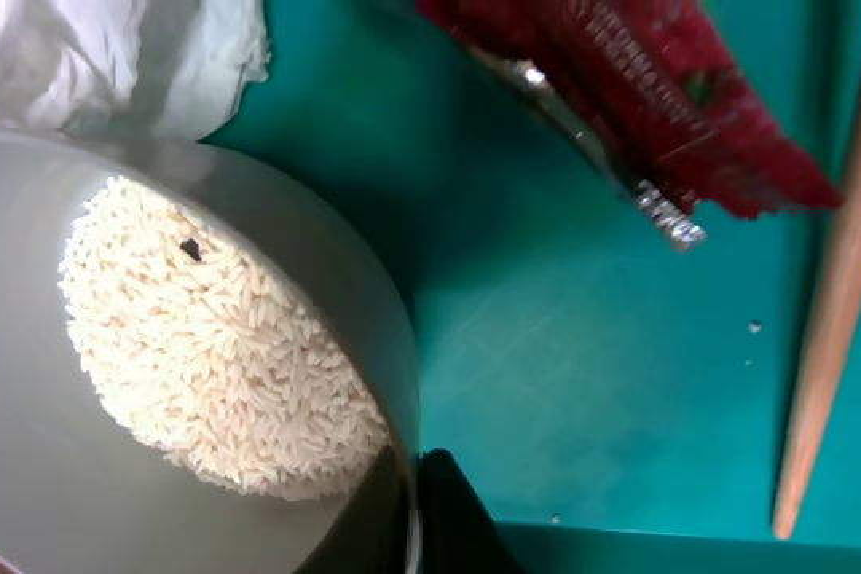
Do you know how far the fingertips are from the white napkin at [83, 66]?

about 91 mm

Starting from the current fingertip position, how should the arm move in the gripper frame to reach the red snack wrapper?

32 mm right, then 70 mm up, then 12 mm forward

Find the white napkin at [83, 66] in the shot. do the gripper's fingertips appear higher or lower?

lower

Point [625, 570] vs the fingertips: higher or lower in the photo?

lower

